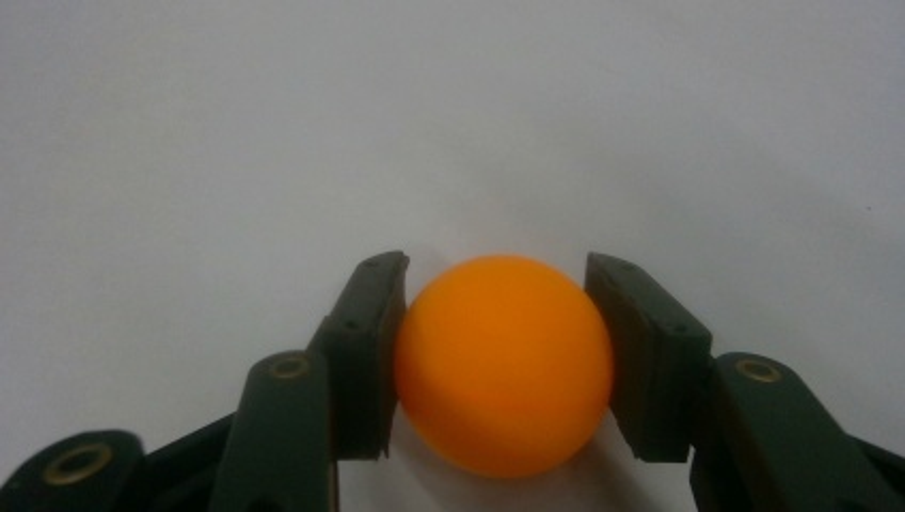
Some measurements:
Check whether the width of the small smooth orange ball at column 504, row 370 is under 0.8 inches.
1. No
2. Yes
1
